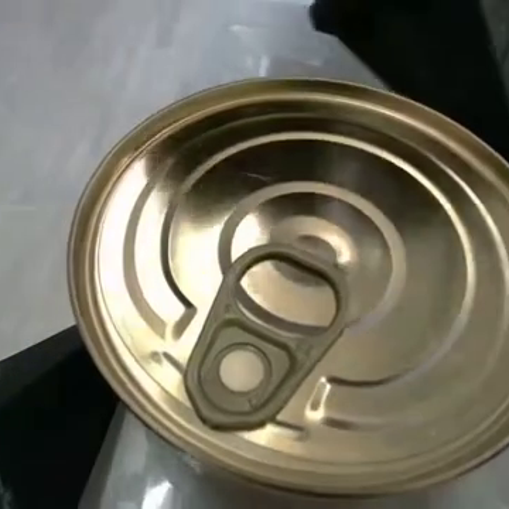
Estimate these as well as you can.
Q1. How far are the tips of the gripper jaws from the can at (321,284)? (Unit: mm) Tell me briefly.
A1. The gap between the jaw tips and the can at (321,284) is about 29 millimeters.

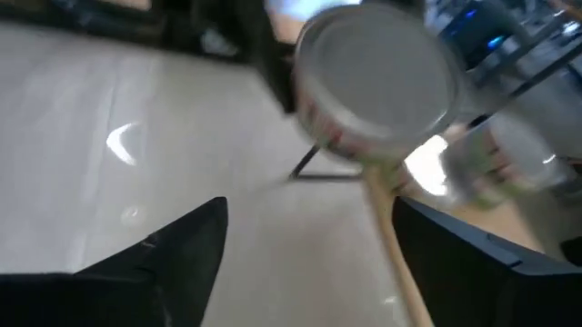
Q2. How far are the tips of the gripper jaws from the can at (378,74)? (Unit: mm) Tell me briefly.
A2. The gap between the jaw tips and the can at (378,74) is about 76 millimeters.

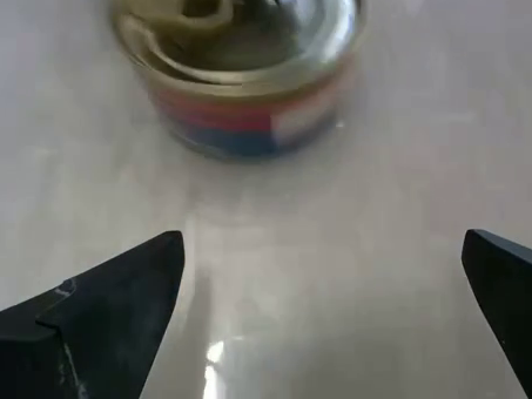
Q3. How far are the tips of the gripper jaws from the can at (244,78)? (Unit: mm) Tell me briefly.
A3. The gap between the jaw tips and the can at (244,78) is about 57 millimeters.

